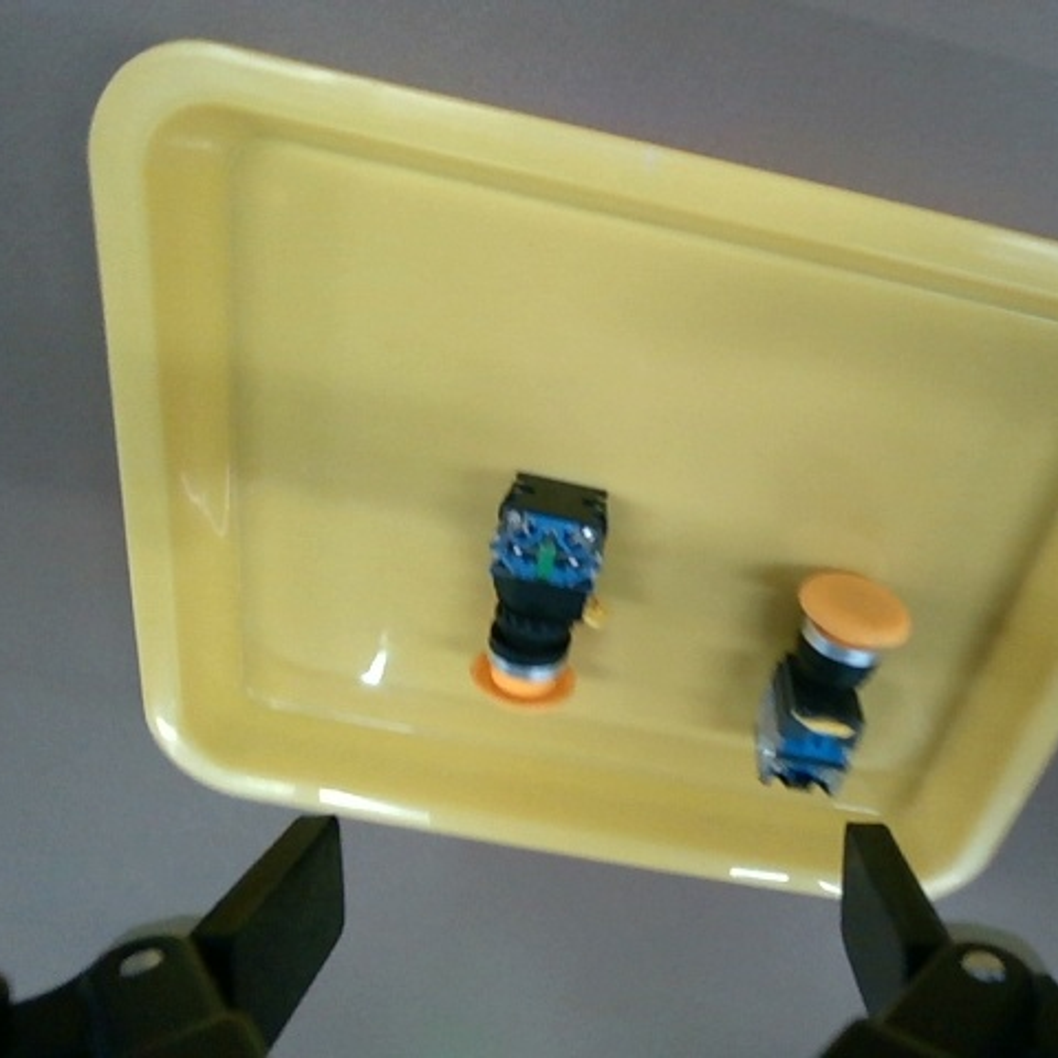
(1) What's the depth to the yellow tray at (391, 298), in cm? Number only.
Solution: 26.9
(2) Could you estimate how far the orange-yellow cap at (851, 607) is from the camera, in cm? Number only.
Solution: 29.3
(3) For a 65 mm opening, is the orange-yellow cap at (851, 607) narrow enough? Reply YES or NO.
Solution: YES
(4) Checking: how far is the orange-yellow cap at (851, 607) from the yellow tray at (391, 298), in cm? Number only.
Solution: 18.2
